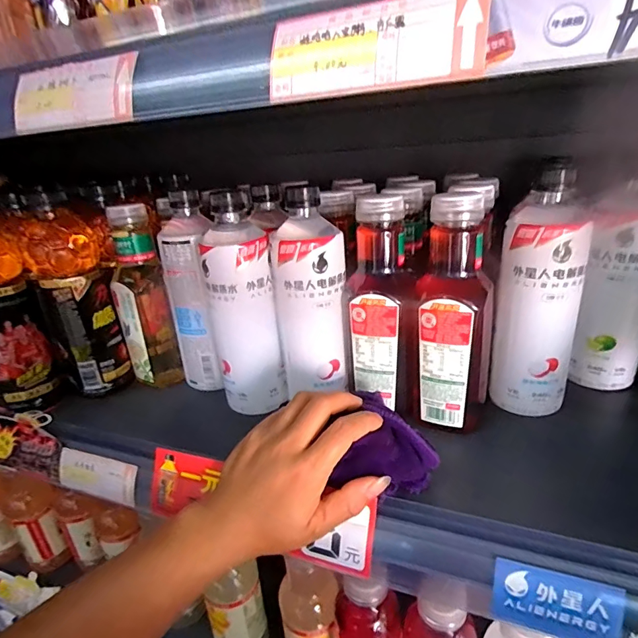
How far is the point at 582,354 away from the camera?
43.3cm

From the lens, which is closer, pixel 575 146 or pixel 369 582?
pixel 369 582

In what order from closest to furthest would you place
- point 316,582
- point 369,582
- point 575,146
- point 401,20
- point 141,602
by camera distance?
point 401,20, point 141,602, point 369,582, point 316,582, point 575,146

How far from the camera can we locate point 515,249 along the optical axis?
0.370 metres

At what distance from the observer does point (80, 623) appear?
0.277 metres

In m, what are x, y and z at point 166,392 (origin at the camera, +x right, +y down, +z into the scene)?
(-0.180, 0.088, 0.512)

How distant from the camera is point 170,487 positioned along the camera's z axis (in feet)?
1.229

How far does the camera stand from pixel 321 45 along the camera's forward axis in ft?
0.670

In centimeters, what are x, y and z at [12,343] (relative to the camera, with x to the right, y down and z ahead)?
(-31.7, 2.6, 45.3)

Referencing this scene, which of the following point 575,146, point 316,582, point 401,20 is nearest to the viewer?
point 401,20

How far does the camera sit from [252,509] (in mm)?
292

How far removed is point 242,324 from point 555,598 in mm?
313

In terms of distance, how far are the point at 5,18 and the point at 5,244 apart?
253 mm

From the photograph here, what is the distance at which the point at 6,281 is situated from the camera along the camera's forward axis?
454mm

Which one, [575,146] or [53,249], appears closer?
[53,249]

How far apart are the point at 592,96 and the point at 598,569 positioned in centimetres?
46.2

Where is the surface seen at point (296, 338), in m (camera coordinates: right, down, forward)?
(-0.022, 0.020, 0.409)

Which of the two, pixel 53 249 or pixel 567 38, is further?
pixel 53 249

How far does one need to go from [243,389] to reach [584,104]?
1.550ft

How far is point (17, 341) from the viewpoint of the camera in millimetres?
456

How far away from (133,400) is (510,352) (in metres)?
0.410

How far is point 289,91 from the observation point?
212mm

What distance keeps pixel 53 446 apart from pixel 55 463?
17 mm
